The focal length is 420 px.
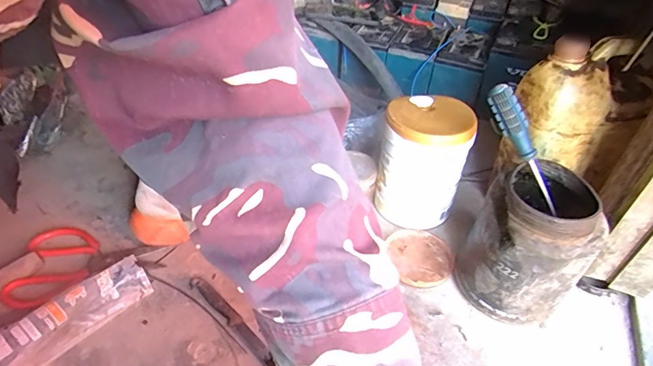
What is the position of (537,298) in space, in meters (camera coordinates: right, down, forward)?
(0.249, 0.136, 0.492)

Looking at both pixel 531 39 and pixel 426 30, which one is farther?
pixel 426 30

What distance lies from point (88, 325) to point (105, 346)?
0.109ft

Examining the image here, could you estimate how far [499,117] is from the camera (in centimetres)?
48.9

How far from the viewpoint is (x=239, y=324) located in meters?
0.523

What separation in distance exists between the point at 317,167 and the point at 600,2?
33.85 inches

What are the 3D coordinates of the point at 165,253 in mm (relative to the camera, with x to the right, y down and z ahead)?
(-234, 103, 609)

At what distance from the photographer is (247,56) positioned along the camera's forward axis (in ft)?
0.697

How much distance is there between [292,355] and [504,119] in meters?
0.368

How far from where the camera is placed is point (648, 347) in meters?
0.495

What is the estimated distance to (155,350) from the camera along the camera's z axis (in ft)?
1.641

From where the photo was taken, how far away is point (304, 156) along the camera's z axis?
0.245 meters

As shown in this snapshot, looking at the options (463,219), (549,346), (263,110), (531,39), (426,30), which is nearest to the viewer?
(263,110)

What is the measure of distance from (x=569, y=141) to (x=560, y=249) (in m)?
0.199

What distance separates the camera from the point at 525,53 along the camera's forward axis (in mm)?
781

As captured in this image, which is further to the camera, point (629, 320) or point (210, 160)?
point (629, 320)

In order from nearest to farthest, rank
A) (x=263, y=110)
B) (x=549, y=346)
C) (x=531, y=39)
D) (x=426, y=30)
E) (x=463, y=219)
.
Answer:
1. (x=263, y=110)
2. (x=549, y=346)
3. (x=463, y=219)
4. (x=531, y=39)
5. (x=426, y=30)

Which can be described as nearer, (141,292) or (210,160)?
(210,160)

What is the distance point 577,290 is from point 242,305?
453mm

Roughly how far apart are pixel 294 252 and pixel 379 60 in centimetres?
68.9

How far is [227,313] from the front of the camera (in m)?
0.533

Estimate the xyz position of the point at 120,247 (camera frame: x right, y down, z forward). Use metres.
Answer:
(-0.305, 0.095, 0.618)

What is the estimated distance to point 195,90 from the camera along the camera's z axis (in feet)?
0.762
